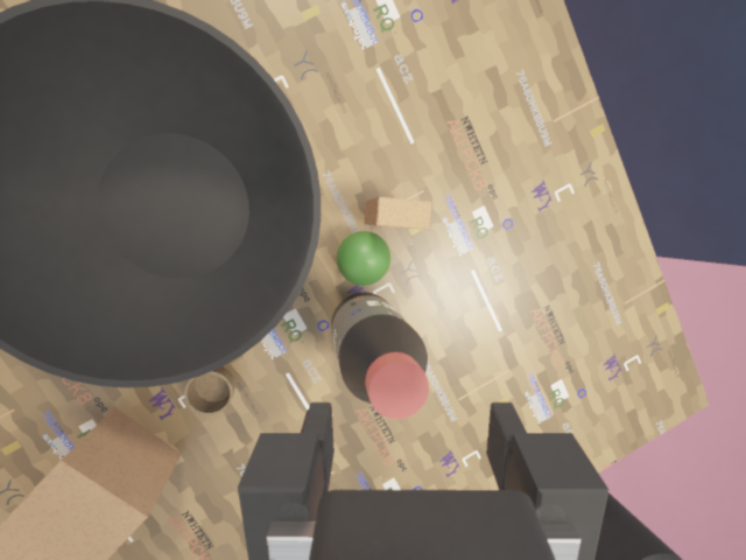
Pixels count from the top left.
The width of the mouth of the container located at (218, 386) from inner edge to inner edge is 3.0cm.
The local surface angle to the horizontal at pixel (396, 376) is 0°.
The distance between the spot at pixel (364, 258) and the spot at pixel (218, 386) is 15.1cm.
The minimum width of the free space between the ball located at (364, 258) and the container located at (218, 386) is 11.2cm.
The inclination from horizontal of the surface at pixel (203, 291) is 45°.
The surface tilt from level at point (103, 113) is 48°.
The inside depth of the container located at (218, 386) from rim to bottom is 1.6cm.
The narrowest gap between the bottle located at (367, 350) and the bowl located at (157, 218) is 3.7cm.
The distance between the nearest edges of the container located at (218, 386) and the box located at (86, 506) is 4.2cm.
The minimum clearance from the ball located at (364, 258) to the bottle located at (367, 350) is 0.9cm.
